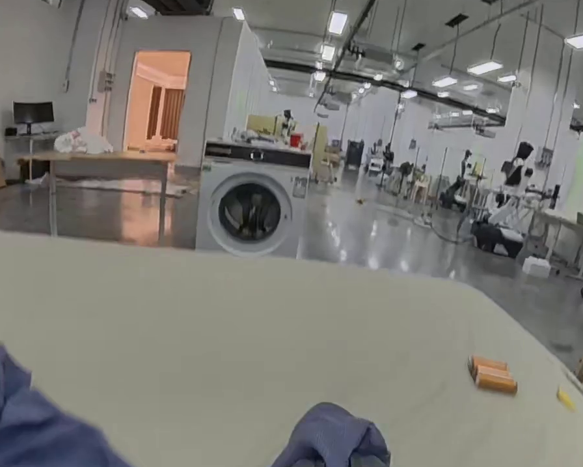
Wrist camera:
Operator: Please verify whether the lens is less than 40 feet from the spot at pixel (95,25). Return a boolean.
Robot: true
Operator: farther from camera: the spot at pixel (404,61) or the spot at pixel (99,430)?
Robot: the spot at pixel (404,61)
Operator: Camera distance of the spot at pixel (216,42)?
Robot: about 20 feet
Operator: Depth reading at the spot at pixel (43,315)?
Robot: about 2 feet
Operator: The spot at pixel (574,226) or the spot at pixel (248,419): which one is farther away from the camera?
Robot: the spot at pixel (574,226)
